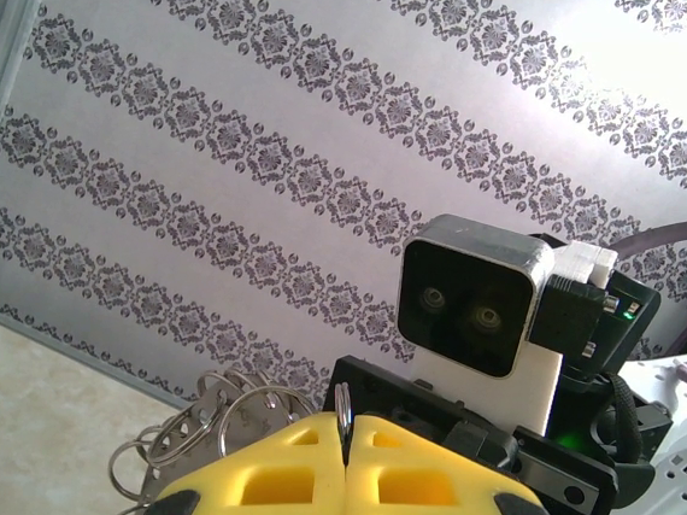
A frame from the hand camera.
Prompt: Which one is farther, camera-wise: the point at column 614, row 169 or the point at column 476, row 270? Tell me briefly.
Response: Probably the point at column 614, row 169.

Prompt: Which one is less deep in the scene, the point at column 375, row 384 or the point at column 293, row 134? Tell me briefly.
Response: The point at column 375, row 384, I think.

Prompt: Q: distance between the point at column 375, row 384 and the point at column 293, row 134? Give it in inches. Tell me briefly.
Response: Around 19.5 inches, point to point.

Prompt: The point at column 617, row 239 is how far from the camera? Give it in inches. Tell me briefly.
Response: The camera is 25.8 inches from the point at column 617, row 239.

Prompt: How far does the point at column 10, row 287 sit from the point at column 614, row 169? Give it in inches. Tell me briefly.
Response: That's roughly 33.8 inches.

Prompt: Distance, the point at column 476, row 270 to the point at column 617, row 239? Give it in inches. Tell me briefly.
Response: About 24.4 inches, straight-line.

Prompt: Tell me the distance from the viewpoint to the point at column 277, row 93. Give it in inches. Tell me briefly.
Response: Looks like 24.0 inches.

